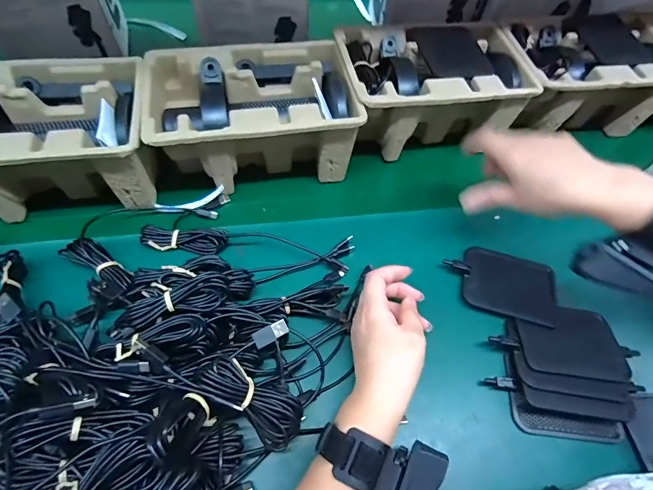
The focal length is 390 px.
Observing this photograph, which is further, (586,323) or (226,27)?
(226,27)

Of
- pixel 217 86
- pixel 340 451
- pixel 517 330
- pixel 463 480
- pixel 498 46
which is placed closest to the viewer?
pixel 340 451

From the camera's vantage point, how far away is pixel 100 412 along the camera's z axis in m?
0.28

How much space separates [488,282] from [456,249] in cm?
5.4

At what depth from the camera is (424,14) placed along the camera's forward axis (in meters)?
0.61

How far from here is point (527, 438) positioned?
1.146ft

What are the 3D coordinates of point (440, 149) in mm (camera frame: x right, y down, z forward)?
(161, -136, 550)

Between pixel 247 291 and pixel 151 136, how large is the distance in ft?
0.57

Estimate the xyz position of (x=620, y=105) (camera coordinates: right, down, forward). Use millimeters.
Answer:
(423, -201, 558)

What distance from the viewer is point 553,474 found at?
341mm

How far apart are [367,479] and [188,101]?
0.43 meters

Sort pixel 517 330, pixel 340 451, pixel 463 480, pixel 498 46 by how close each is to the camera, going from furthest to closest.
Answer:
pixel 498 46, pixel 517 330, pixel 463 480, pixel 340 451

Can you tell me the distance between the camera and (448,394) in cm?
36.2

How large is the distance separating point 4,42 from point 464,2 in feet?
2.15

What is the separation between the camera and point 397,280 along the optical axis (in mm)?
368

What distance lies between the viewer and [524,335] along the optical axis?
0.38m

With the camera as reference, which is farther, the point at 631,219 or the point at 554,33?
the point at 554,33

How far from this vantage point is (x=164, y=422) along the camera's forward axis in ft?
0.81

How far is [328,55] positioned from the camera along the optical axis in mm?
474

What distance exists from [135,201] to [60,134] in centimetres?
9.7

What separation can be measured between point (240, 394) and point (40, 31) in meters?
0.54

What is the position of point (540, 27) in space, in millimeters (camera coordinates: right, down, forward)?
(289, -293, 524)

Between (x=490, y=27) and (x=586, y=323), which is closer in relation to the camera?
(x=586, y=323)
